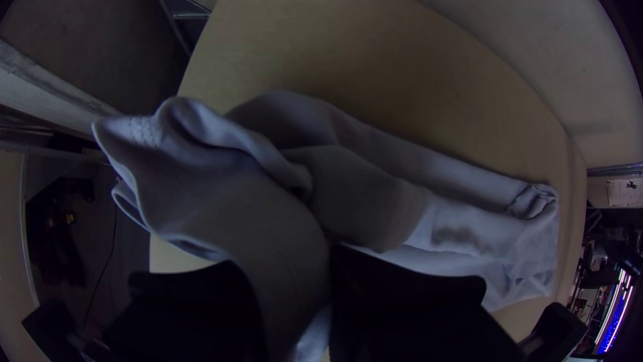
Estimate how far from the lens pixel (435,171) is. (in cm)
The depth is 19.2 centimetres.

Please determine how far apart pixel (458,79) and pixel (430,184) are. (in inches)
I'd say 5.8 inches.

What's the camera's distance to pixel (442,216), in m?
It's about 0.184 metres away.

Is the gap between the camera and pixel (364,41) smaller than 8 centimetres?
no

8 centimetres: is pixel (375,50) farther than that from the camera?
yes

